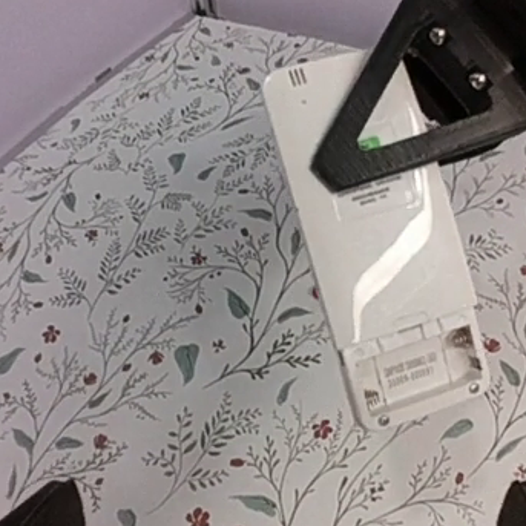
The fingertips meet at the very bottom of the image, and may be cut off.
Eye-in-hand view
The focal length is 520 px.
> In image terms, is the floral table cloth at (x=108, y=327) left of the end effector?
yes
> Is the gripper going to be short of the floral table cloth at (x=108, y=327) even after moving 22 centimetres in the direction it points?
yes
